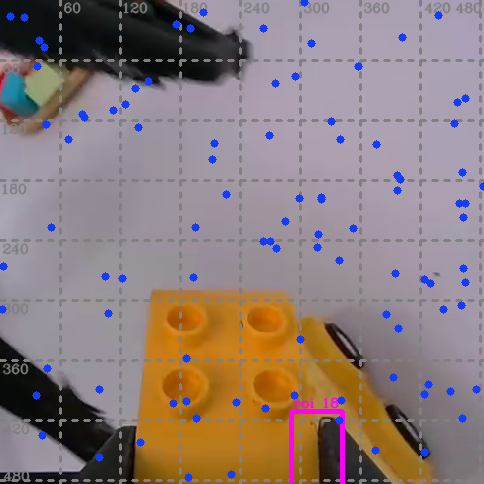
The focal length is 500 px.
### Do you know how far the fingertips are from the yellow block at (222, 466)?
1.3 cm

